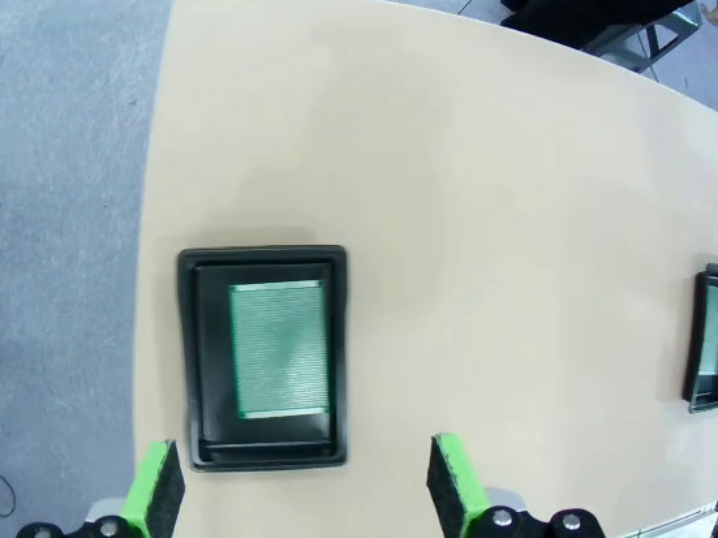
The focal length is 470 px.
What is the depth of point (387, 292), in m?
0.413
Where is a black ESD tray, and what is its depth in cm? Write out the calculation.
Position in the image: (228, 442)
Opposite edges: (261, 248), (261, 469)
Span in pixels = 469 − 248 = 221 px
Real span ≈ 18.7 cm
Distance = focal length × real span ÷ span in pixels = 470 × 18.7 ÷ 221 = 39.8 cm
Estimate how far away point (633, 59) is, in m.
1.249
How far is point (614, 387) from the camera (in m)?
0.450
